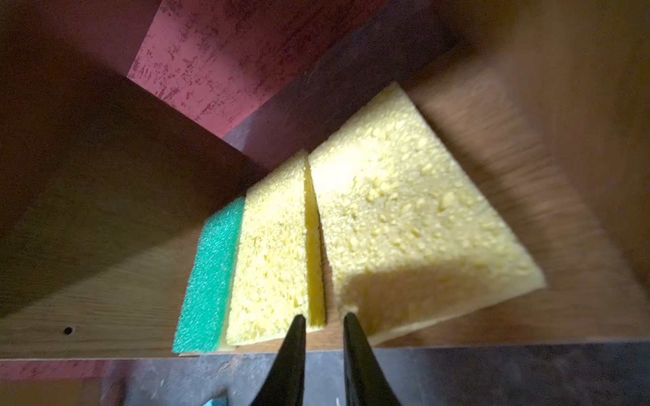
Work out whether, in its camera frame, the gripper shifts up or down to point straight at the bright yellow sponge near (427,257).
up
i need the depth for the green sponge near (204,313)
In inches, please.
7.0 inches
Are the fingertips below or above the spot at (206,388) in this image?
above
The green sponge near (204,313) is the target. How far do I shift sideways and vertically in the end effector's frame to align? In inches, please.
3.5 inches left, 2.7 inches down
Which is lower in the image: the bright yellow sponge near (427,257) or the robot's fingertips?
the robot's fingertips
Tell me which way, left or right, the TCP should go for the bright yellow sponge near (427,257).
right
